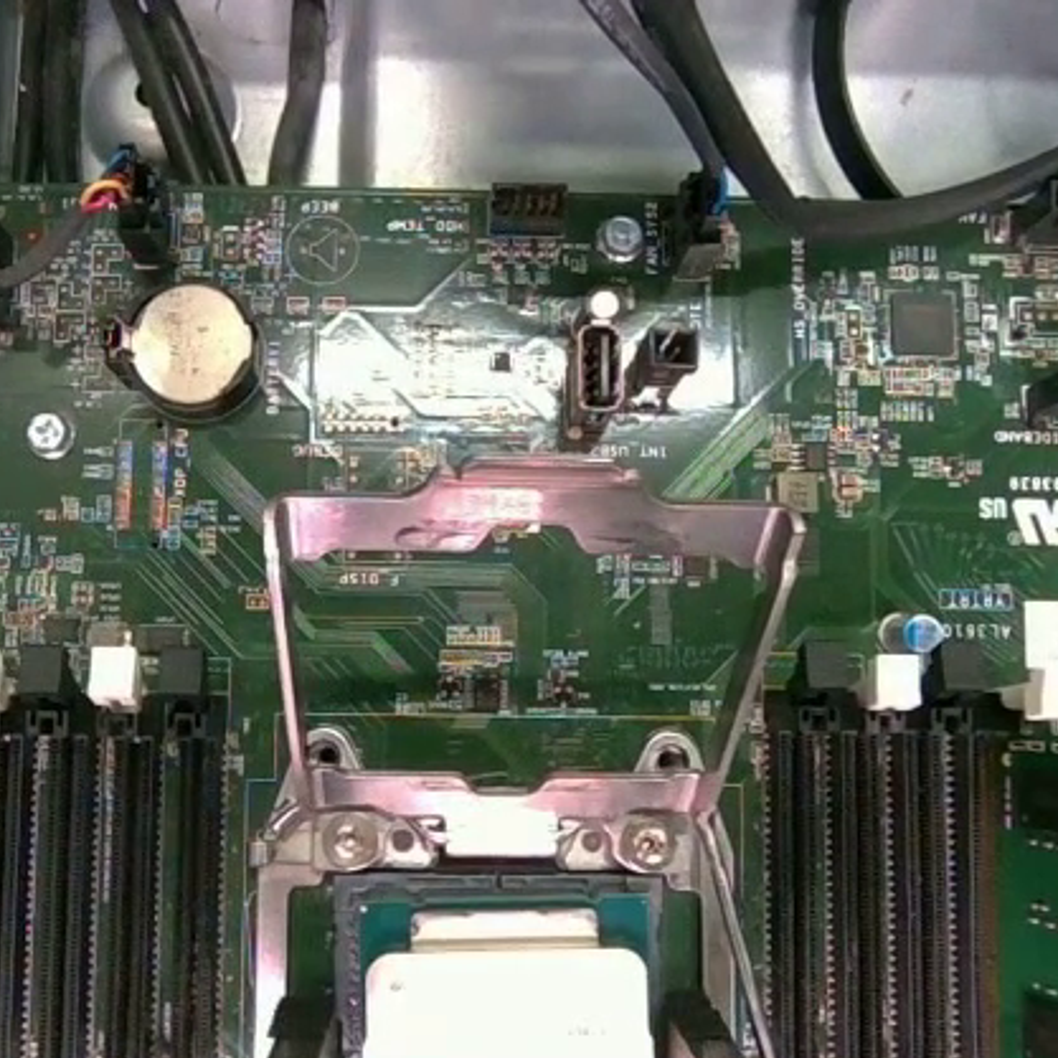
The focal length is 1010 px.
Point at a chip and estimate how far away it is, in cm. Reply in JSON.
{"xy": [922, 331], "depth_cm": 17.0}
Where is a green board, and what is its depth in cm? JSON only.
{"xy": [414, 328], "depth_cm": 16.9}
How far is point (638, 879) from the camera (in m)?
0.156
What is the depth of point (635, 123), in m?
0.187
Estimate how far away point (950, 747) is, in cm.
15.8
